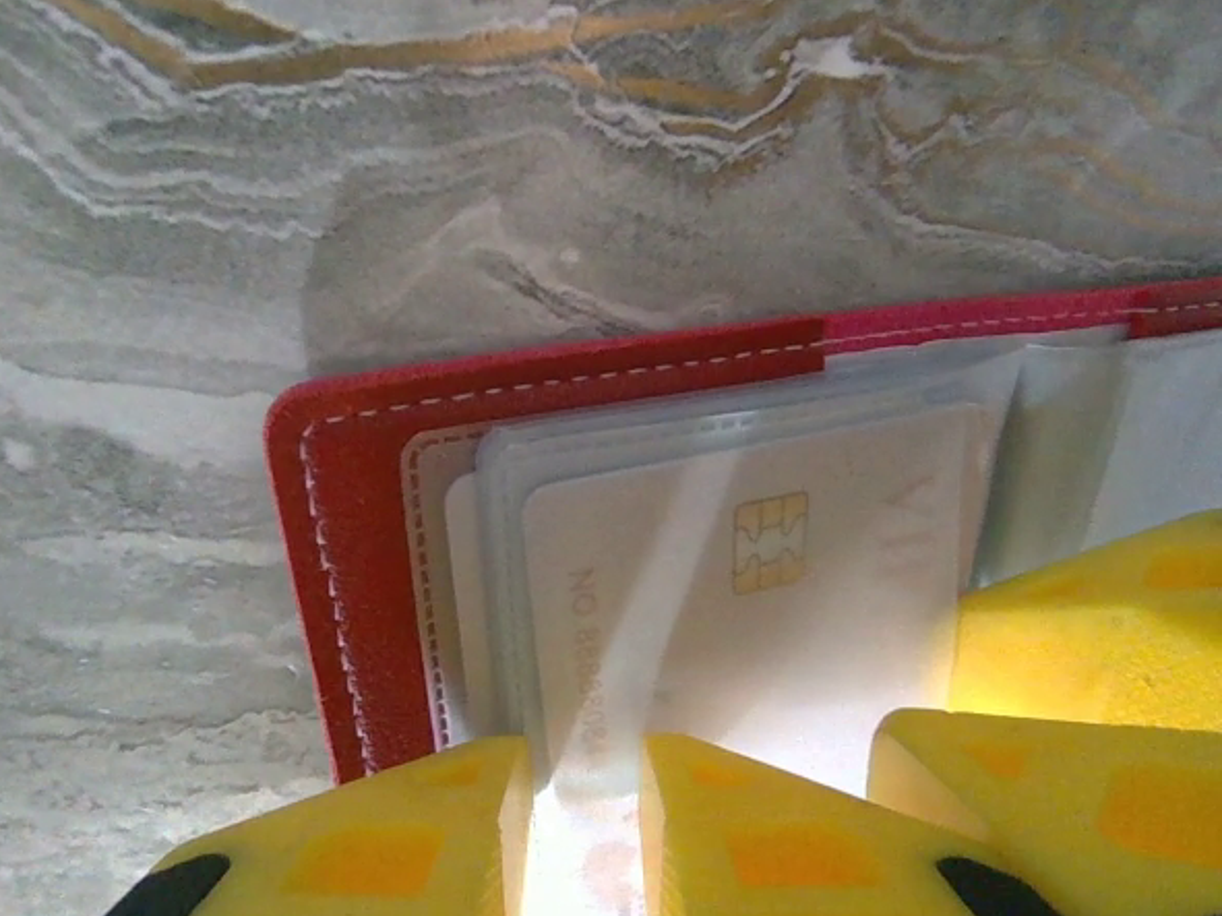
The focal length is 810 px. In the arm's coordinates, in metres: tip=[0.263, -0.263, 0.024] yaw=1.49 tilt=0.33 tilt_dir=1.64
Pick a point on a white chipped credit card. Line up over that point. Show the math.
White chipped credit card: at (726, 575)
Where the gripper would land: (581, 777)
Offset right in the image ~ 0.016 m
Offset up in the image ~ 0.023 m
Image right, in the arm's axes = (cos(yaw), sin(yaw)) = (cos(1.49), sin(1.49)) = (0.081, 0.997)
Image up, in the arm's axes = (-sin(yaw), cos(yaw)) = (-0.997, 0.081)
Move = offset right * image right + offset up * image up = 0.016 * (0.081, 0.997) + 0.023 * (-0.997, 0.081) = (-0.022, 0.018) m
New position = tip + move = (0.263, -0.263) + (-0.022, 0.018) = (0.241, -0.245) m
Distance to move = sqrt((-0.022)**2 + 0.018**2) = 0.028 m
Lined up before the move (within 0.02 m)? 0.028 >= 0.02, so no
